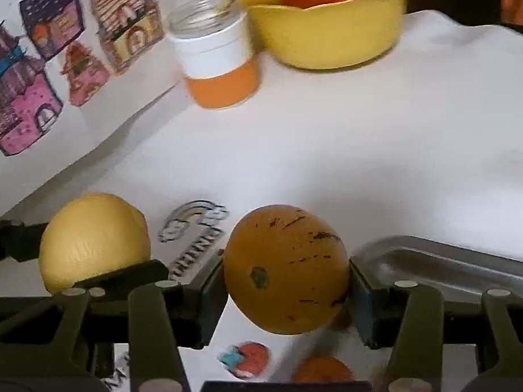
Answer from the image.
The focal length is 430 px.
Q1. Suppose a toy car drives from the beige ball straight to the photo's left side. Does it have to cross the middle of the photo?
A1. no

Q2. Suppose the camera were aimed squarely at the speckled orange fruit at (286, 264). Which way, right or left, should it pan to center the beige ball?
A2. left

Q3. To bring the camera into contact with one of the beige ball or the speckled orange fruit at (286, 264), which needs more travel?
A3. the beige ball

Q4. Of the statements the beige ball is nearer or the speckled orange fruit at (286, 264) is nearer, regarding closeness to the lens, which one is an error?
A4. the beige ball is nearer

